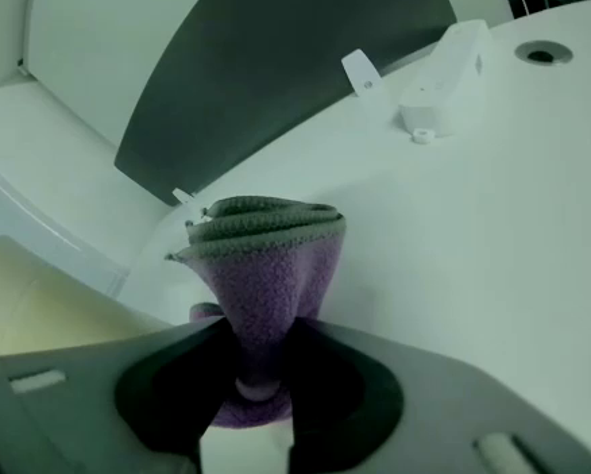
Looking at the spot at pixel (232, 234) and the spot at pixel (232, 131), the camera sits closer to the spot at pixel (232, 234).
The photo places the spot at pixel (178, 168) at a depth of 0.45m.
Measured in 3D, the distance from the spot at pixel (232, 234) to the spot at pixel (331, 195) is 0.13m.
From where the picture was taken, the spot at pixel (111, 199) is about 0.62m away.
The spot at pixel (200, 174) sits 0.47m from the camera.
